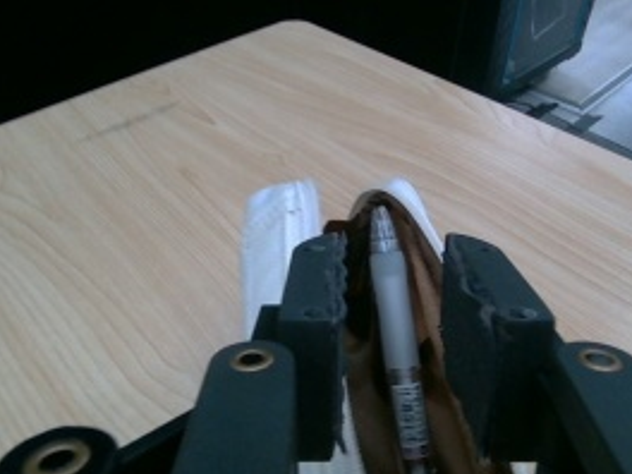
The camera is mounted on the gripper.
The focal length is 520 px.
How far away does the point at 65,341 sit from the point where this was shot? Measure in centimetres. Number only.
28.4
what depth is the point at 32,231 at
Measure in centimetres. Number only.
35.1
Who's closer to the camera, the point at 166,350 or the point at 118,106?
point at 166,350
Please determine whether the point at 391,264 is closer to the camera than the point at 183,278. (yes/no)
yes
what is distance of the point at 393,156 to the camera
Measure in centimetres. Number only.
39.3
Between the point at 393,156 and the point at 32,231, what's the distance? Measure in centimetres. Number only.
25.4
